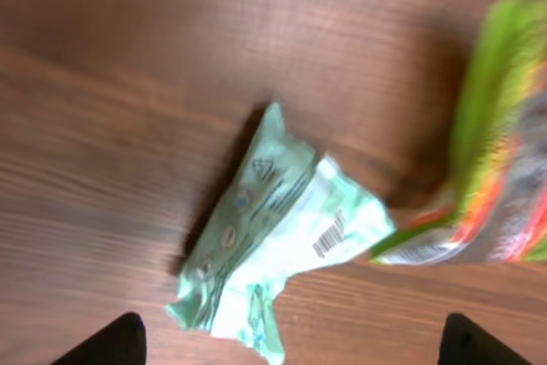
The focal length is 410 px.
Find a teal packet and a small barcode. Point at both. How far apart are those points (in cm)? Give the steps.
Teal packet: pixel (274, 237), depth ≈ 17.8 cm
Small barcode: pixel (325, 234), depth ≈ 18.8 cm
Difference in the image plane ≈ 2.3 cm
Depth difference = 18.8 - 17.8 = 1.0 cm
Distance = √(difference in the image plane² + depth difference²) = √(2.3² + 1.0²) = 2.5 cm
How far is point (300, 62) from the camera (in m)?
0.194
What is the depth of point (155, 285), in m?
0.231
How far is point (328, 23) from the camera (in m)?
0.189
